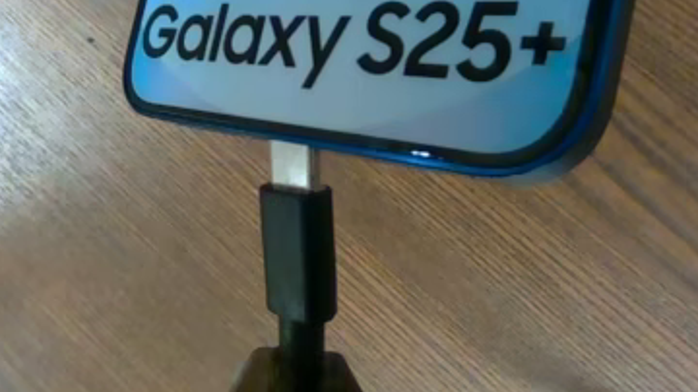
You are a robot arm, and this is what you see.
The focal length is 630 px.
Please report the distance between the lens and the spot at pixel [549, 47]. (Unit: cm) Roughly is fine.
6 cm.
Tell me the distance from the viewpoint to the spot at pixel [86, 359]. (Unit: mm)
256 mm.
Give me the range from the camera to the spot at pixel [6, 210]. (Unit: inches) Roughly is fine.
10 in.
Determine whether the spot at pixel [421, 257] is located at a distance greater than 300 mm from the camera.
No.
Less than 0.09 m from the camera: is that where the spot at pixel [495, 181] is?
No.
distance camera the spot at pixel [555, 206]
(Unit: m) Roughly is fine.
0.20 m.
